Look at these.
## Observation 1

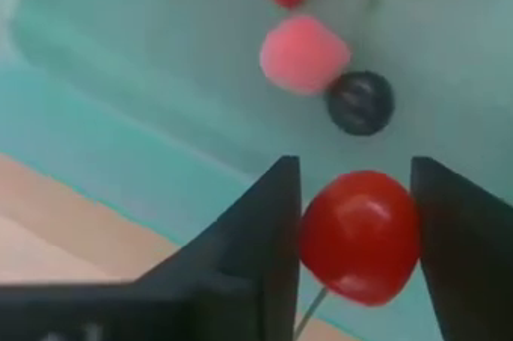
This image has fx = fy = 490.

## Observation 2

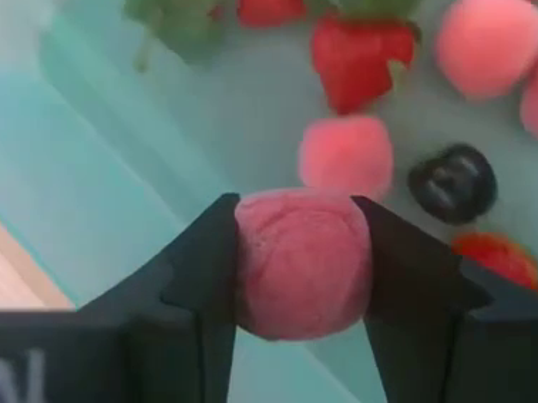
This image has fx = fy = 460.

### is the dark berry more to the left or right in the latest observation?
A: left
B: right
B

